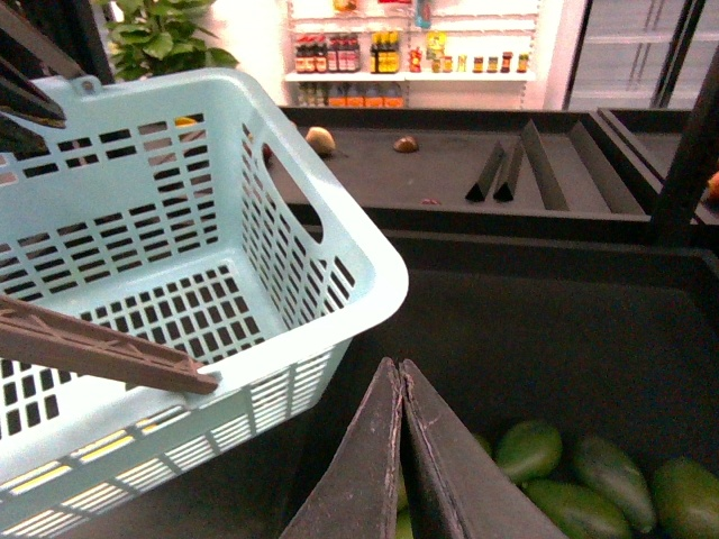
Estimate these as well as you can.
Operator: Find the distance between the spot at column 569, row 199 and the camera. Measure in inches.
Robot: About 40.8 inches from the camera.
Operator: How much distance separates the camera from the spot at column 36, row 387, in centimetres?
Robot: Roughly 39.3 centimetres.
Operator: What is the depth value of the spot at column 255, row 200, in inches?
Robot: Maybe 15.8 inches.
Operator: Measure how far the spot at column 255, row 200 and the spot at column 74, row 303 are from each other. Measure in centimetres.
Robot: Straight line: 21.6 centimetres.
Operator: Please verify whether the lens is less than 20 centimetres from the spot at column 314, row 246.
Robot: no
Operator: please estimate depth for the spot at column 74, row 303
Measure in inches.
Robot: I'd say 17.3 inches.
